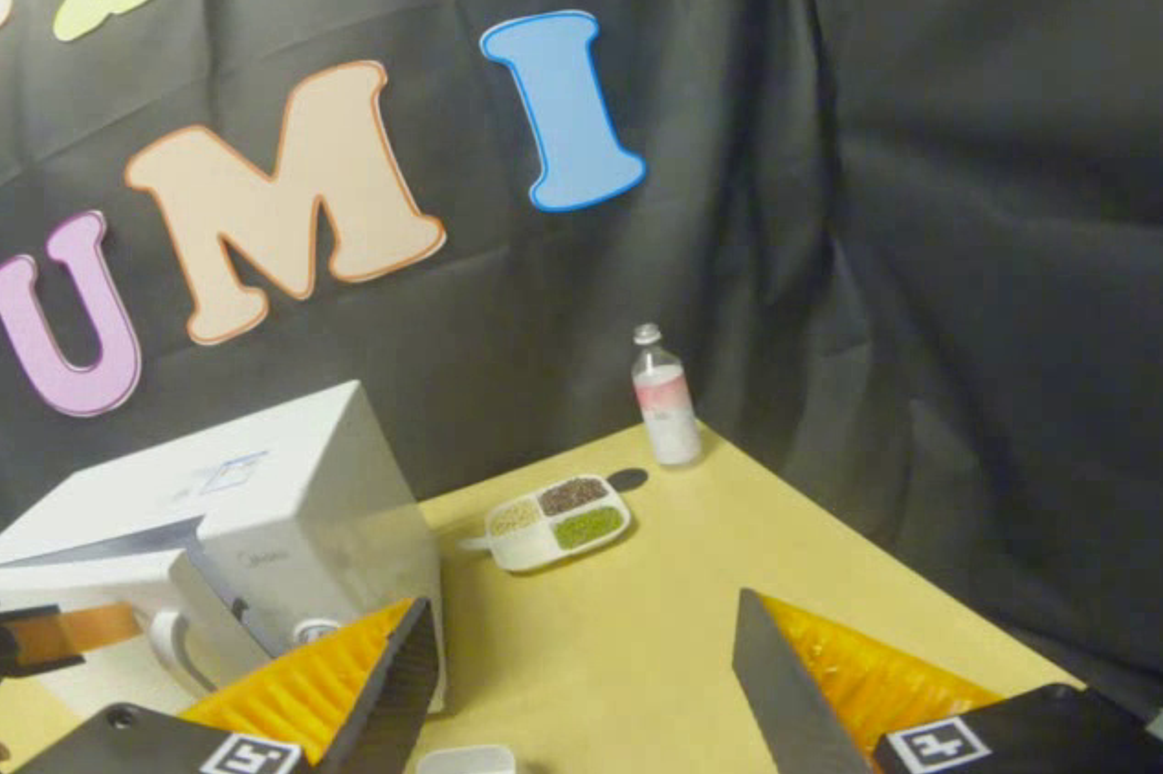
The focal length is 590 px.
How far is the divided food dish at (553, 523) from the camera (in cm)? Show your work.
True size ≈ 16.4 cm
Edges: (488, 550), (622, 498)
Size in the image = sqrt((622 - 488)^2 + (550 - 498)^2) = 144 px
Depth = focal length * true size / size in the image = 590 * 16.4 / 144 = 67.2 cm
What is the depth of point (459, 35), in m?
0.64
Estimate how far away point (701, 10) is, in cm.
68.5
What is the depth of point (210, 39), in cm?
56.4
